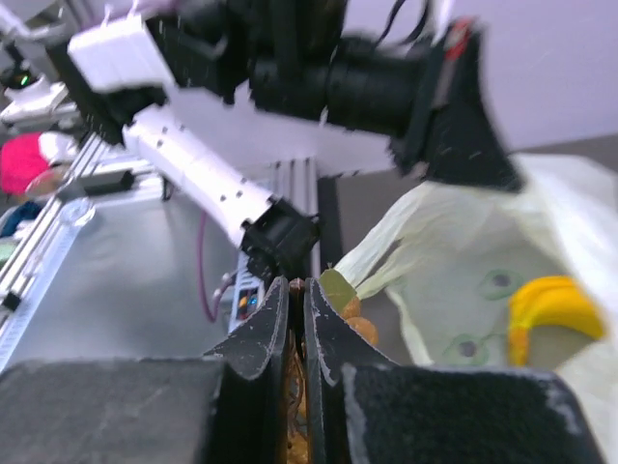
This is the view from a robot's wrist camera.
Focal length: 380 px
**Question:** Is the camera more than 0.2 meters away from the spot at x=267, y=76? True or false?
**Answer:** true

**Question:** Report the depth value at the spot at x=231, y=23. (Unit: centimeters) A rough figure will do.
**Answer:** around 24 centimeters

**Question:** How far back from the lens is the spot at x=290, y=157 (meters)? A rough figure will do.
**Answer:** around 0.77 meters

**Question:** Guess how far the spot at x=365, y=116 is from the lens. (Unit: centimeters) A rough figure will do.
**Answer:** around 25 centimeters

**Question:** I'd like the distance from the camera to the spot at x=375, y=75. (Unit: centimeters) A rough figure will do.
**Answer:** around 24 centimeters

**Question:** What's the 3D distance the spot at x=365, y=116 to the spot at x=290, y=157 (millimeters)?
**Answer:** around 529 millimeters

